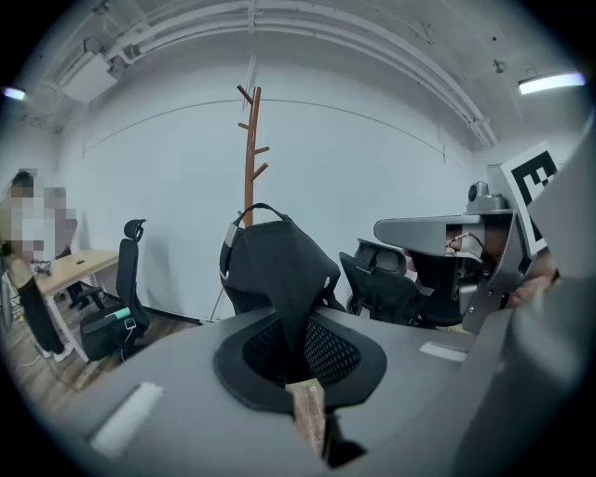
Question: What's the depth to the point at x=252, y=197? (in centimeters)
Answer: It's about 49.6 centimeters away.

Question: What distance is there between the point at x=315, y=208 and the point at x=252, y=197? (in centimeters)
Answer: Close to 71.5 centimeters.

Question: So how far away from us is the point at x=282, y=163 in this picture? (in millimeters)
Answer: Roughly 1037 millimeters from the viewpoint.

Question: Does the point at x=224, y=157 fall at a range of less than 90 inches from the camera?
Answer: yes

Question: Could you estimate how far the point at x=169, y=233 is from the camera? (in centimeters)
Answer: Around 97.1 centimeters.

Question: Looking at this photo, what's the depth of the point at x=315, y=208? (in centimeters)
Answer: The camera is 113.6 centimeters from the point at x=315, y=208.

